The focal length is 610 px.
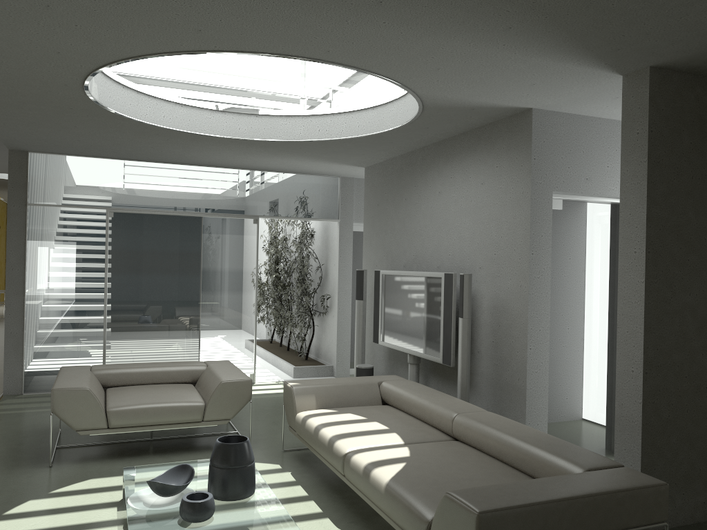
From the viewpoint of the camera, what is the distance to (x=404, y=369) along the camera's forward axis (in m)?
6.32

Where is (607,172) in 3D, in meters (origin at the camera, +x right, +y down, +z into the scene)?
(1.98, -0.72, 4.77)

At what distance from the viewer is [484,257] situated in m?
5.03

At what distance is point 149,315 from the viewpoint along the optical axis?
23.8ft

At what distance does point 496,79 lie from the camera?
3.85 m

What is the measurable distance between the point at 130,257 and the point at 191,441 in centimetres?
285

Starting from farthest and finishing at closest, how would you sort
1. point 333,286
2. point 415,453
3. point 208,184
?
point 333,286 → point 208,184 → point 415,453

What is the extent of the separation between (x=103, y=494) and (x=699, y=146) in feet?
14.1

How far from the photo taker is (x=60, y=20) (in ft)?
10.00

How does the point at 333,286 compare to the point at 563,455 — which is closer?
the point at 563,455

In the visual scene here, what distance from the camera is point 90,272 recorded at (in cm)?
705

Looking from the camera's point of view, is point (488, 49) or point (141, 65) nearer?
point (488, 49)

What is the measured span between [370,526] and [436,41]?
8.98ft

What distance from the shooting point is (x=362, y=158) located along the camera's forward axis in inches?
267

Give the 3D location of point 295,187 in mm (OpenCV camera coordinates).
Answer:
(-758, -1009, 7955)

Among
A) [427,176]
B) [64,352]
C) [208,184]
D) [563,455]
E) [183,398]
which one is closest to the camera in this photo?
[563,455]

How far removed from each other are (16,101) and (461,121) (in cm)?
345

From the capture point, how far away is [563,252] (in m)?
4.83

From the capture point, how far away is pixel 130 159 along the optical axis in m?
7.19

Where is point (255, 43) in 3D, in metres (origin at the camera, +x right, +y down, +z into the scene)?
(-0.53, -1.20, 3.31)

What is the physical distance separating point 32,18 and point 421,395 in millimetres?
3303

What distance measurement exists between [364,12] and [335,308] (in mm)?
5691
